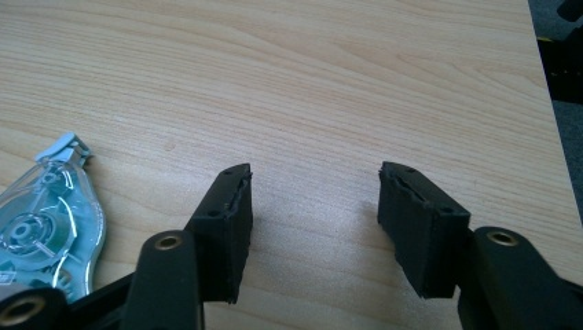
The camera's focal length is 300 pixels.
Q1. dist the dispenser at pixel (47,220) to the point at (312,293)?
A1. The distance is about 9.2 cm.

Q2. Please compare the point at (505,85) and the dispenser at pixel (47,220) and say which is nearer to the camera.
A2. The dispenser at pixel (47,220), by the look of it.

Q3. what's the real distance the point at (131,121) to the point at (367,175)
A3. Just about 10.7 cm.

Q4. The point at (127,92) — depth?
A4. I'd estimate 14.5 cm.

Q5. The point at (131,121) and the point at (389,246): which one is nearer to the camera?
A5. Going with the point at (389,246).

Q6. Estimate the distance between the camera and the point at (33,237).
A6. Somewhere near 9.6 cm.

